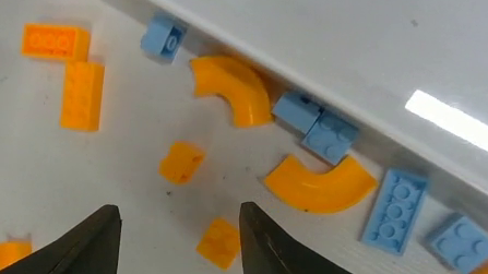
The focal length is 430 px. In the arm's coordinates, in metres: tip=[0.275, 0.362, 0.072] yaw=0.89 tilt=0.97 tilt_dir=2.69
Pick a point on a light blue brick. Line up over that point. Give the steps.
Light blue brick: pixel (400, 202)
Going straight down, the gripper lands at: (214, 206)
Error right in the image ≈ 0.074 m
Error up in the image ≈ 0.002 m
Image right, in the arm's axes = (cos(yaw), sin(yaw)) = (cos(0.89), sin(0.89)) = (0.629, 0.777)
Image up, in the arm's axes = (-sin(yaw), cos(yaw)) = (-0.777, 0.629)
Move = error right × image right + error up × image up = 0.074 × (0.629, 0.777) + 0.002 × (-0.777, 0.629) = (0.045, 0.059) m
Goal = tip + move = (0.275, 0.362) + (0.045, 0.059) = (0.320, 0.421) m
Distance to move = √(0.045² + 0.059²) = 0.074 m
Lined up to begin with (within 0.02 m)? 0.074 ≥ 0.02, so no
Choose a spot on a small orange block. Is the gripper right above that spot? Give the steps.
Small orange block: pixel (219, 246)
Going straight down, the gripper lands at: (214, 206)
Error right in the image ≈ 0.003 m
Error up in the image ≈ -0.017 m
Image right, in the arm's axes = (cos(yaw), sin(yaw)) = (cos(0.89), sin(0.89)) = (0.629, 0.777)
Image up, in the arm's axes = (-sin(yaw), cos(yaw)) = (-0.777, 0.629)
Move = error right × image right + error up × image up = 0.003 × (0.629, 0.777) + (-0.017) × (-0.777, 0.629) = (0.015, -0.008) m
Goal = tip + move = (0.275, 0.362) + (0.015, -0.008) = (0.290, 0.354) m
Distance to move = √(0.015² + (-0.008)²) = 0.017 m
Lined up (within 0.02 m)? 0.017 < 0.02, so yes
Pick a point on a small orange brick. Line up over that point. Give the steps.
Small orange brick: pixel (183, 159)
Going straight down, the gripper lands at: (214, 206)
Error right in the image ≈ -0.011 m
Error up in the image ≈ 0.020 m
Image right, in the arm's axes = (cos(yaw), sin(yaw)) = (cos(0.89), sin(0.89)) = (0.629, 0.777)
Image up, in the arm's axes = (-sin(yaw), cos(yaw)) = (-0.777, 0.629)
Move = error right × image right + error up × image up = -0.011 × (0.629, 0.777) + 0.020 × (-0.777, 0.629) = (-0.022, 0.004) m
Goal = tip + move = (0.275, 0.362) + (-0.022, 0.004) = (0.253, 0.366) m
Distance to move = √((-0.022)² + 0.004²) = 0.022 m
Lined up to begin with (within 0.02 m)? 0.022 ≥ 0.02, so no
